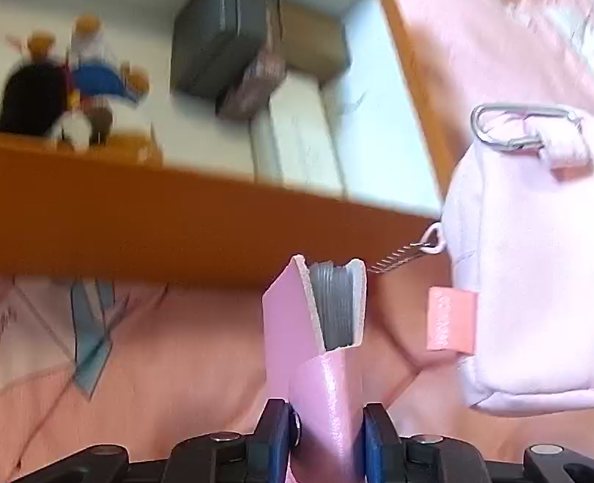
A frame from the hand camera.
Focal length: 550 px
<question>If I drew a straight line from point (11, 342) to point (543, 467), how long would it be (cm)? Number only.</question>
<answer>25.3</answer>
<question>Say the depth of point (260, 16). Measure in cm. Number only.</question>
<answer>33.7</answer>
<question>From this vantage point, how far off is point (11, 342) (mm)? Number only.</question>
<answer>249</answer>
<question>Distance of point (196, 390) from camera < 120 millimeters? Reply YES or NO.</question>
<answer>NO</answer>
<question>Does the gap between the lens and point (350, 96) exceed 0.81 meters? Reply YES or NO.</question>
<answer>NO</answer>
